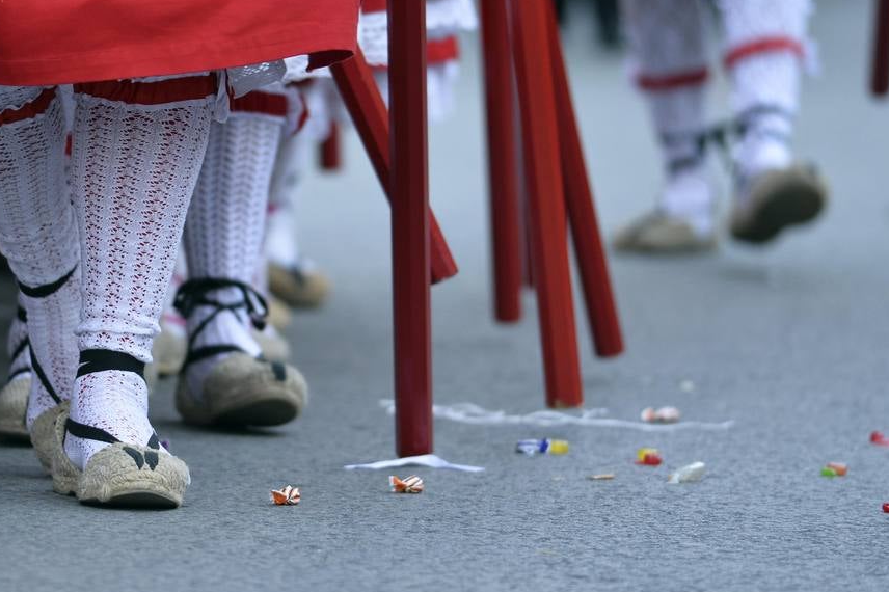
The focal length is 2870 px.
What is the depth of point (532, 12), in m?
2.84
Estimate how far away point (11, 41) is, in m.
2.37
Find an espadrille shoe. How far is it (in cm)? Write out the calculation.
Location: (243, 393)
Opposite edges: (176, 399), (306, 388)
Size in the image = √((306 - 176)² + (399 - 388)²) = 130 px
Physical size ≈ 12.9 cm
Distance from the camera = focal length · physical size / size in the image = 2870 · 12.9 / 130 = 284.8 cm
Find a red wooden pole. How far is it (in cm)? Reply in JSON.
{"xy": [499, 93], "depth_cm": 317.3}
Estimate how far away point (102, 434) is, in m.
2.49
